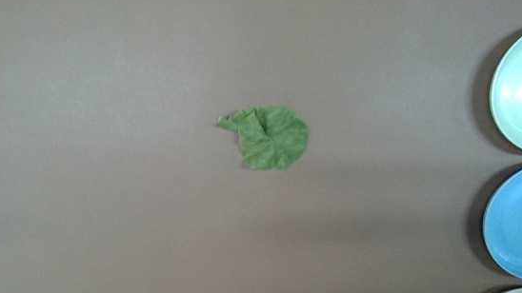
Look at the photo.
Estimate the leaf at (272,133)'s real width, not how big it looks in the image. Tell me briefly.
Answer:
The leaf at (272,133): about 0.108 metres.
